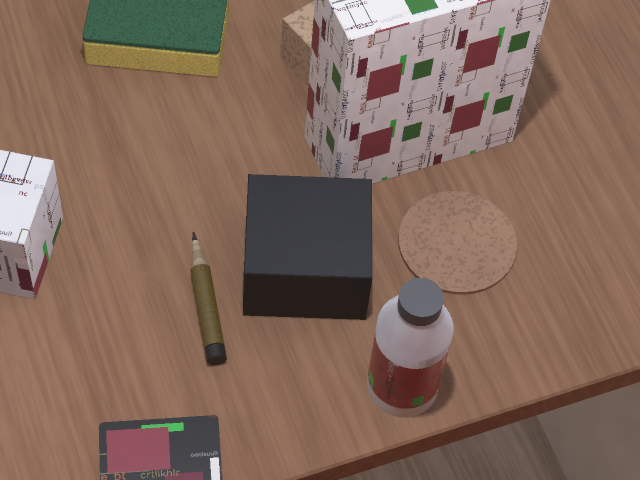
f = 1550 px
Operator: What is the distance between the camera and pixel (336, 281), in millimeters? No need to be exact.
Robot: approx. 1123 mm
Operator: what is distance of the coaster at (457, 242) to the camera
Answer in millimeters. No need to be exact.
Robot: approx. 1209 mm
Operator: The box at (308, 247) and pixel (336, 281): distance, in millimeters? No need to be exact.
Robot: approx. 32 mm
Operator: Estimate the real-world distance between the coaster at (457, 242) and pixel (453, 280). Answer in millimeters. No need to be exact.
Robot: approx. 35 mm
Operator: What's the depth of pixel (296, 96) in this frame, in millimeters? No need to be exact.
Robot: approx. 1280 mm
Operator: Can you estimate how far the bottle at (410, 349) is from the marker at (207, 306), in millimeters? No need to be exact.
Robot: approx. 180 mm
